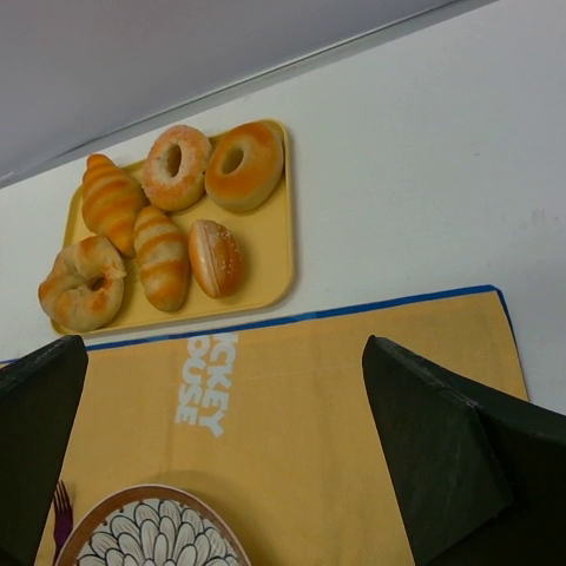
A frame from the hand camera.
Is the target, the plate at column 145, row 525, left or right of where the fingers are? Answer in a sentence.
That's left.
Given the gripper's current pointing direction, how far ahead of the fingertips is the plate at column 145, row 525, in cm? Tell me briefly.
About 1.9 centimeters.
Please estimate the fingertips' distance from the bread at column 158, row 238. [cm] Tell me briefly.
Approximately 34.6 centimeters.
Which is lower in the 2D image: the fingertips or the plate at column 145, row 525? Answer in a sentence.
In the 2D image, the plate at column 145, row 525 appears lower than the fingertips.
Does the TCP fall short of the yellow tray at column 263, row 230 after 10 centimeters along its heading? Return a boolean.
true
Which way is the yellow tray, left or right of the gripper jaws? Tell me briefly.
Right.
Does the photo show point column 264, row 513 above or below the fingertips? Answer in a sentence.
Point column 264, row 513 appears below the fingertips in the photo.
